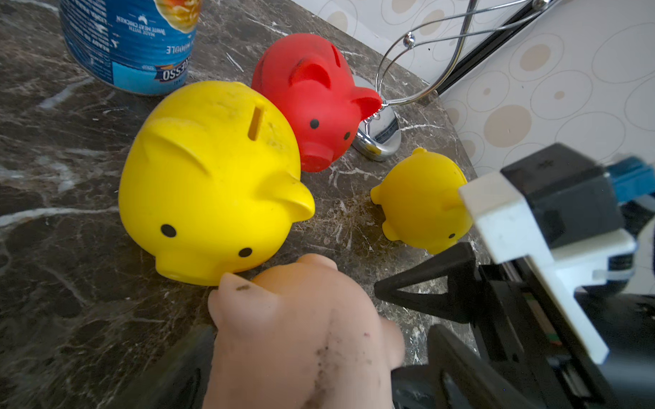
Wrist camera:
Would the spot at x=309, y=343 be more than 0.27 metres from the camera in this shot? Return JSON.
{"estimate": false}
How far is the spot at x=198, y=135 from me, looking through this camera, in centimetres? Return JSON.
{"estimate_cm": 10.6}
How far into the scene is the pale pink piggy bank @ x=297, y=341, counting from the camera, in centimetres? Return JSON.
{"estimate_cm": 11.0}
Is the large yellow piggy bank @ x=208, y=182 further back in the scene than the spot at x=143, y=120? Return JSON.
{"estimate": false}
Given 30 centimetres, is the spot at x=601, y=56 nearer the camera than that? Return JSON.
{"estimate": false}
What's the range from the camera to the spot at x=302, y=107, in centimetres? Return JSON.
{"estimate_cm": 18.6}
